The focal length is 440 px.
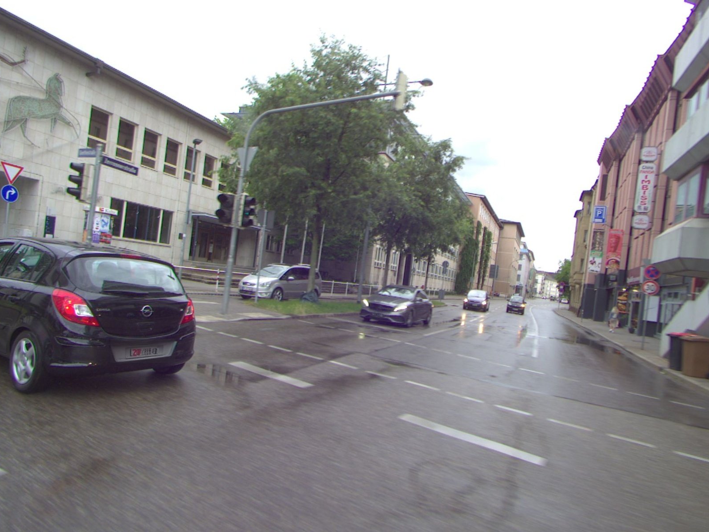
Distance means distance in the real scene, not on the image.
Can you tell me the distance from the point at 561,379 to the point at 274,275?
14.3m

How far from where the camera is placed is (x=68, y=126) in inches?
857

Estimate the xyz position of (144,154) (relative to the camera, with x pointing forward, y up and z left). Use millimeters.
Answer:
(30802, 7408, 14511)

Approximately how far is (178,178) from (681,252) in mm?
26636

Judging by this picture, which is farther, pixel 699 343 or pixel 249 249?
pixel 249 249

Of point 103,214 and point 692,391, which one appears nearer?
point 692,391

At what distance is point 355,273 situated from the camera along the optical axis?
4163 centimetres

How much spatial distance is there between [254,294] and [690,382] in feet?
48.4

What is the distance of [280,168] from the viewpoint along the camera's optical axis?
14004 mm

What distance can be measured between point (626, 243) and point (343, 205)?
27.3 metres

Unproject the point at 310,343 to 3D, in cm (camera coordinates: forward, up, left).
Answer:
(922, -158, 92)

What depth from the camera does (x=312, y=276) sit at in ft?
54.1

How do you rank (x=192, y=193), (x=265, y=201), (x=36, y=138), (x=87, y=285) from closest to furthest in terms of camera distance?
1. (x=87, y=285)
2. (x=265, y=201)
3. (x=36, y=138)
4. (x=192, y=193)

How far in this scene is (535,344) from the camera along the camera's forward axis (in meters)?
16.1

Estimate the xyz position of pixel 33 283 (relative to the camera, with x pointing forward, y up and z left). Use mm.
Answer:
(4929, -195, 3550)

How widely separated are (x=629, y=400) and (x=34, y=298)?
9.26 metres

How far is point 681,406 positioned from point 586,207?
159ft

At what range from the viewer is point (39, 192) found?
20.9 metres

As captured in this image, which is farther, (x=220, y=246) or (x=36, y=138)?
(x=220, y=246)

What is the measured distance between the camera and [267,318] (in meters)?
12.1

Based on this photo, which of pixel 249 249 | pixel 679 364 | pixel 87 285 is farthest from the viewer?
pixel 249 249

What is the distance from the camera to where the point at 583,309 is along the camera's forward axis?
46.0m

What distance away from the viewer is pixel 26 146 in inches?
797
